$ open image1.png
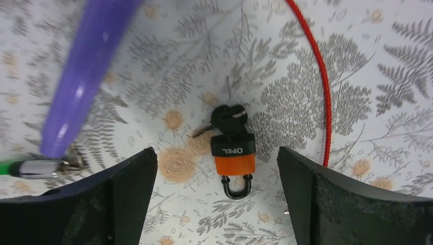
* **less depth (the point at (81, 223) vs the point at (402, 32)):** The point at (81, 223)
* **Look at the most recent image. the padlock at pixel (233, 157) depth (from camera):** 9 inches
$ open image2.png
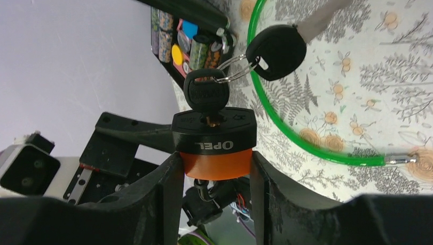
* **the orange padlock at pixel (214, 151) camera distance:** 5 inches
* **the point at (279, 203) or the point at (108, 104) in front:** The point at (279, 203)
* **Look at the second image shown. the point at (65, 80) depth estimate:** 25 inches
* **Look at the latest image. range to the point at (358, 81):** 11 inches
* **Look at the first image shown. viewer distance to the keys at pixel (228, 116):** 9 inches
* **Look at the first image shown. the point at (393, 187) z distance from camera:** 10 inches
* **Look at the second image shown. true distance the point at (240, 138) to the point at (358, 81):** 9 inches
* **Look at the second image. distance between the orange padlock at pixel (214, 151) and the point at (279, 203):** 2 inches
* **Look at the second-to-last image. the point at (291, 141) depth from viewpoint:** 10 inches
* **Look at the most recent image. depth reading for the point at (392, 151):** 11 inches
